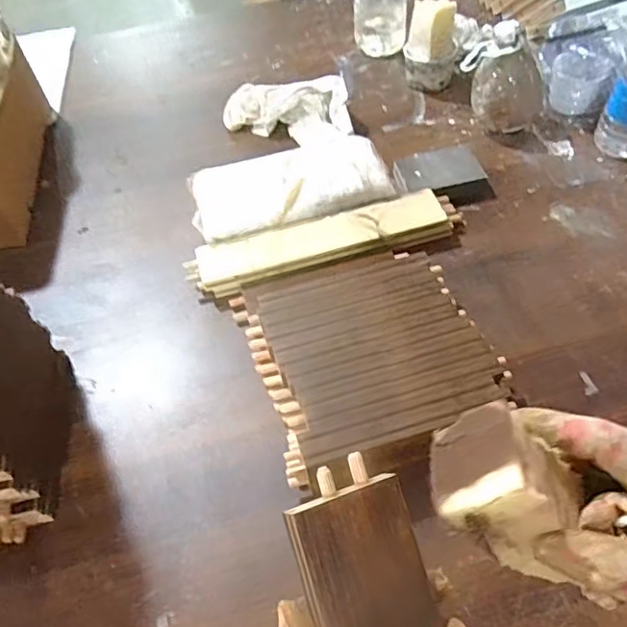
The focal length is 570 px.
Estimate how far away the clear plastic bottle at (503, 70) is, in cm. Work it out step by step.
Opposite edges: (507, 19), (507, 133)
True size ≈ 15.1 cm
Size in the image = 133 - 19 = 114 px
Distance from the camera = focal length × true size / size in the image = 570 × 15.1 / 114 = 75.5 cm
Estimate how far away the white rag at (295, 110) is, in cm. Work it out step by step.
Opposite edges: (222, 119), (347, 107)
True size ≈ 17.5 cm
Size in the image = √((347 - 222)² + (119 - 107)²) = 126 px
Distance from the camera = focal length × true size / size in the image = 570 × 17.5 / 126 = 79.2 cm
